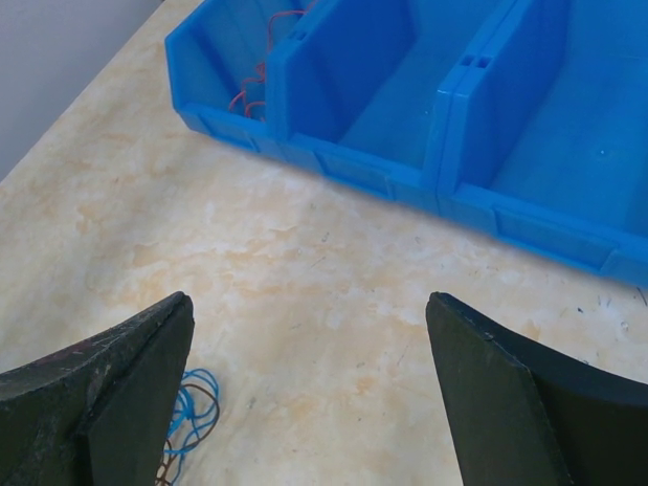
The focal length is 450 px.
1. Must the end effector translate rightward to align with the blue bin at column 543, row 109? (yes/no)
Yes
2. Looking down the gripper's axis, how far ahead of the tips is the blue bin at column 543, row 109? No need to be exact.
Around 25 cm
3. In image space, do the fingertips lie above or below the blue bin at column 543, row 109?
Below
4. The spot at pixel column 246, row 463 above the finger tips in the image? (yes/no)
No
